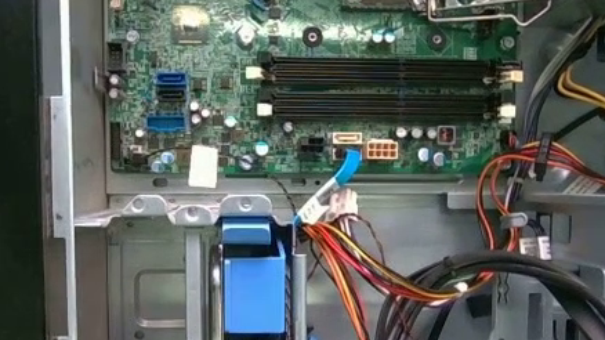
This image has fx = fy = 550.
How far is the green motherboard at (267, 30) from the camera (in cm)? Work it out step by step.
Actual size ≈ 24.4 cm
Edges: (108, 30), (515, 30)
Apparent size = 515 - 108 = 407 px
Depth = focal length * actual size / apparent size = 550 * 24.4 / 407 = 33.0 cm
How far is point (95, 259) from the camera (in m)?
0.309
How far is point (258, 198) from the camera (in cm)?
18.5
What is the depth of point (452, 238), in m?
0.349
